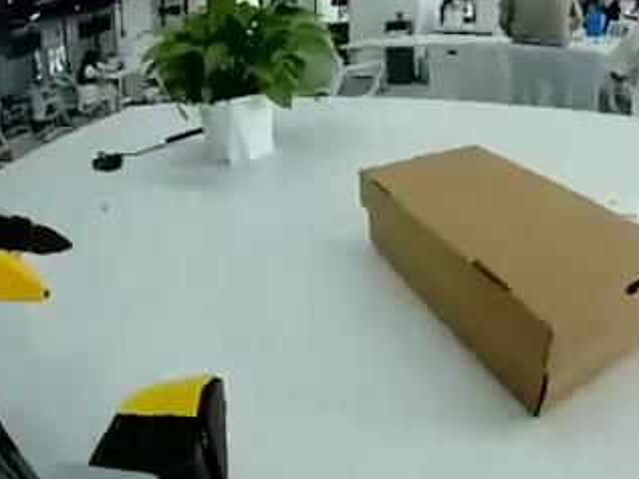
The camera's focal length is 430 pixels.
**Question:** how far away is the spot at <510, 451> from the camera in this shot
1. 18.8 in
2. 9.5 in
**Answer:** 2. 9.5 in

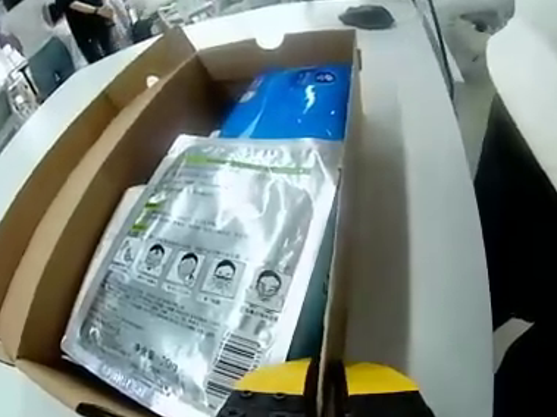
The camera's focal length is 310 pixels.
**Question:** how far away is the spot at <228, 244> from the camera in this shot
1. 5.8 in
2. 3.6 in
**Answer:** 1. 5.8 in

